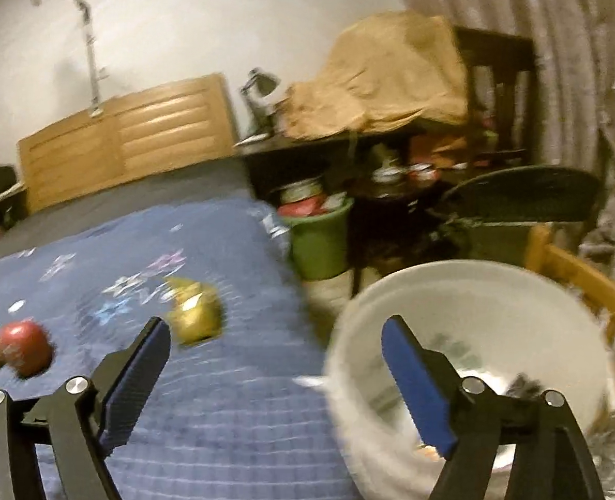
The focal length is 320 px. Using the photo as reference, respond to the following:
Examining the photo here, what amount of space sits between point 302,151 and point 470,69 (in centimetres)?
78.5

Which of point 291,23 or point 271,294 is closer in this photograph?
point 271,294

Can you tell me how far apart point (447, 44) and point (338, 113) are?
68.8cm

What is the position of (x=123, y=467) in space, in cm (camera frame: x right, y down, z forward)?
(-12.3, 15.7, 15.7)

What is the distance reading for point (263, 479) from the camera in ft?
0.536

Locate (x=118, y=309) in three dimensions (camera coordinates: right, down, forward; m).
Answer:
(-0.257, 0.085, 0.376)

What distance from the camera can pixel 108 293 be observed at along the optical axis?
1.405 ft

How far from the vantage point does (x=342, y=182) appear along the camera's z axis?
1410 mm

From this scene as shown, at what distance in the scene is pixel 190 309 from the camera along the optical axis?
310 mm

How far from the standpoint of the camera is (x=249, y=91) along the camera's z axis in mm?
1756

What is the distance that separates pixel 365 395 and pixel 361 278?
0.911m

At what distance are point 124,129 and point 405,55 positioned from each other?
5.356 feet

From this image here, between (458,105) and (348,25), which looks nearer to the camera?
(458,105)

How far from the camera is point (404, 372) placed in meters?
0.093

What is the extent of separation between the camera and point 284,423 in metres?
0.207

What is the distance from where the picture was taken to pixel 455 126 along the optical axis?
1108 millimetres

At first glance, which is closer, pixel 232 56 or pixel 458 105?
pixel 458 105
